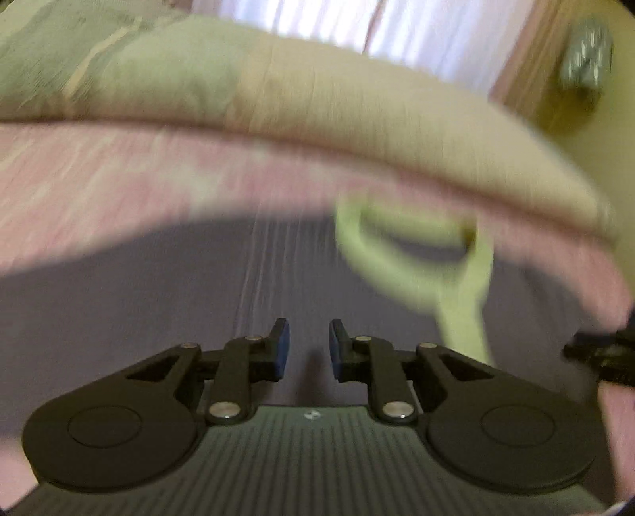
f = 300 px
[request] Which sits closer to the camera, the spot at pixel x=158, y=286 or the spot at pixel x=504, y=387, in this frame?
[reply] Pretty sure it's the spot at pixel x=504, y=387.
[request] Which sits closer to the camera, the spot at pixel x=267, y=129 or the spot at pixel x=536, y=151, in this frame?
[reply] Pretty sure it's the spot at pixel x=267, y=129.
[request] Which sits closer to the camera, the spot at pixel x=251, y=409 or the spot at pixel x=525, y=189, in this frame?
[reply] Pretty sure it's the spot at pixel x=251, y=409.
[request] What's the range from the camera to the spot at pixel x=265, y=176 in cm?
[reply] Estimated at 30.5cm.
